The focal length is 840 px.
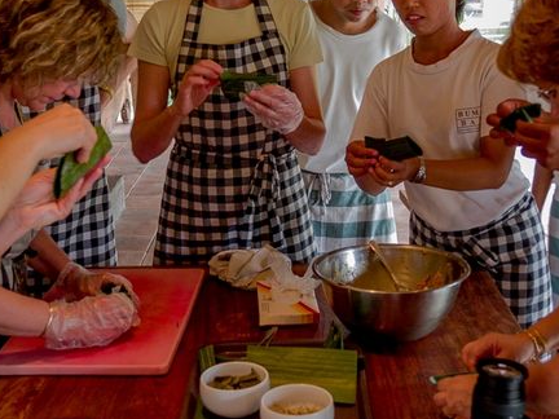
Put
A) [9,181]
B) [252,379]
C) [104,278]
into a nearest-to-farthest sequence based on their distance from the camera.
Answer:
[9,181] < [252,379] < [104,278]

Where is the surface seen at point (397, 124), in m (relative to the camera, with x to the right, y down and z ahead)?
(0.34, -0.24, 2.39)

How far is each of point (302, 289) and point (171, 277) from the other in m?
0.37

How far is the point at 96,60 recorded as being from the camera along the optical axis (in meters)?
1.68

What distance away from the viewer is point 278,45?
2.43m

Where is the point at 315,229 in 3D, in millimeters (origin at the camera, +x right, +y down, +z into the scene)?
(142, 79, 3381)

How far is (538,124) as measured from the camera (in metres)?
1.66

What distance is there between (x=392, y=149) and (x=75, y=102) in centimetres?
89

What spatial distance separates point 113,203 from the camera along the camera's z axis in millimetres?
5985

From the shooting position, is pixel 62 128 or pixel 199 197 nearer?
pixel 62 128

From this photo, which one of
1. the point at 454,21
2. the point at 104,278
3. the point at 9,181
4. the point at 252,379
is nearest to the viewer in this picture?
the point at 9,181

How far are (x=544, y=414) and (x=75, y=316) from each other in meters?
0.89

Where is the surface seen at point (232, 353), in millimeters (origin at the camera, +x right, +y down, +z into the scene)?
(-93, 283, 1679)

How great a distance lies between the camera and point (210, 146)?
2.46 metres

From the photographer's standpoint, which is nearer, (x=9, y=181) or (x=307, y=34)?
(x=9, y=181)

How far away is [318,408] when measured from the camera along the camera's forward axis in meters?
1.39

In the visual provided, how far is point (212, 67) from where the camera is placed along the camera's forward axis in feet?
7.08

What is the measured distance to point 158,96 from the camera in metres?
2.45

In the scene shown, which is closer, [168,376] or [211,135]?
[168,376]

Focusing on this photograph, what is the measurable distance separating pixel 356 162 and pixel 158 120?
57cm

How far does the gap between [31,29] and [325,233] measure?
76.8 inches

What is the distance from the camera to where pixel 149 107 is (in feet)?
7.98

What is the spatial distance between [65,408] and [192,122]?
115 cm
